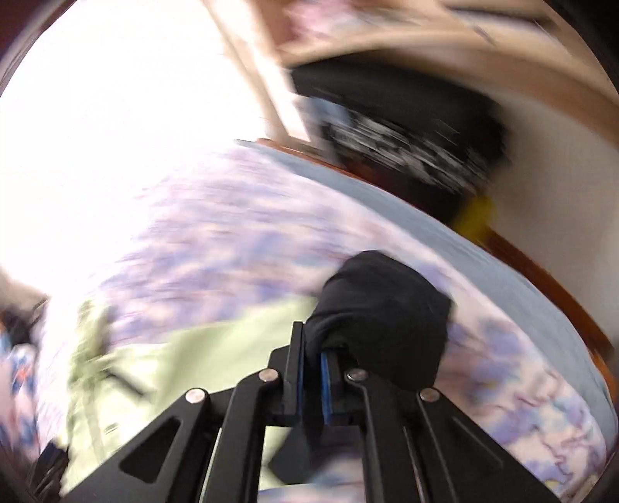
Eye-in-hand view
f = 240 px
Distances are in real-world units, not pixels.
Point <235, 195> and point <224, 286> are 24.1 cm apart.
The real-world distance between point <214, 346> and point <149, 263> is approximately 37.1 cm.
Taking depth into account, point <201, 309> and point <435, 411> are 36.8 cm apart.
